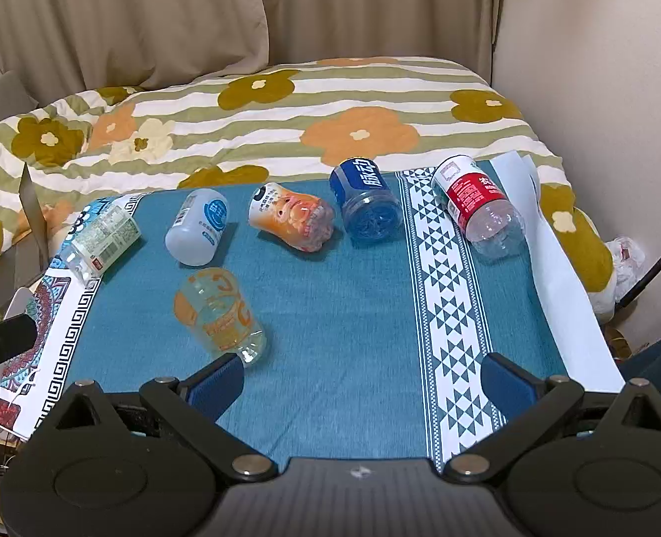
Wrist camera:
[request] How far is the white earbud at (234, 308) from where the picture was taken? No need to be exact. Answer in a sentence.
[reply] I can't tell, because I don't see any white earbud.
